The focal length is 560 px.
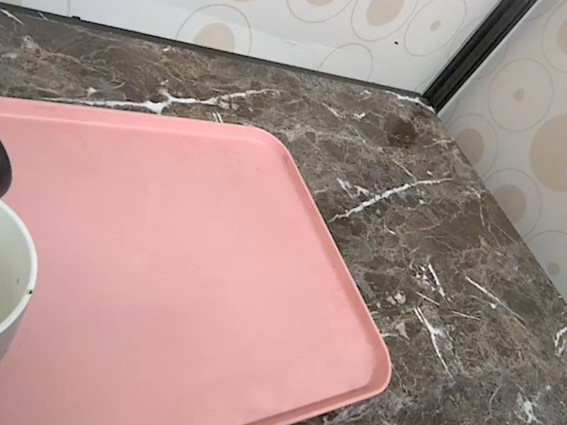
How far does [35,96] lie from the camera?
17.85 inches

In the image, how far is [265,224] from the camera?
50.1 centimetres

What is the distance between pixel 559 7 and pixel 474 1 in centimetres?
11.9

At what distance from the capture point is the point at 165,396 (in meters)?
0.359

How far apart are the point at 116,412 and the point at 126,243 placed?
0.386ft

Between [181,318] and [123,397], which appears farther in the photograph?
[181,318]

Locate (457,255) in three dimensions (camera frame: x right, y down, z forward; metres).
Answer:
(0.202, 0.046, 0.643)

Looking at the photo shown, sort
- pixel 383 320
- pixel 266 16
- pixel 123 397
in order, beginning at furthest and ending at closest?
1. pixel 266 16
2. pixel 383 320
3. pixel 123 397

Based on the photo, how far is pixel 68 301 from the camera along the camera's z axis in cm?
36.1

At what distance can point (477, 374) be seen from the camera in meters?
0.535

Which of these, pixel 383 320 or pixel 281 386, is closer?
pixel 281 386

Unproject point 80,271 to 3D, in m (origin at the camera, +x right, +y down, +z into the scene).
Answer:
(-0.134, 0.036, 0.378)

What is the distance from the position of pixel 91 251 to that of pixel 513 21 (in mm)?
715

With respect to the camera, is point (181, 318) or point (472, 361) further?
point (472, 361)

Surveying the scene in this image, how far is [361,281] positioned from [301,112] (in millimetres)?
217

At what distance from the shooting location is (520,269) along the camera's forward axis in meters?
0.705

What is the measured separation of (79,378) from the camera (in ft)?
1.108

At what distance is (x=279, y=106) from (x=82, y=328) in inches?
14.03

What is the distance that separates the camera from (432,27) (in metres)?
0.820

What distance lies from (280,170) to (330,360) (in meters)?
0.191

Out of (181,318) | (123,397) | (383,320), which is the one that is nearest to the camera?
(123,397)

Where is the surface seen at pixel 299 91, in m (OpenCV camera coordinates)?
(0.020, -0.140, 0.681)

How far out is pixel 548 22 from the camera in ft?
2.626
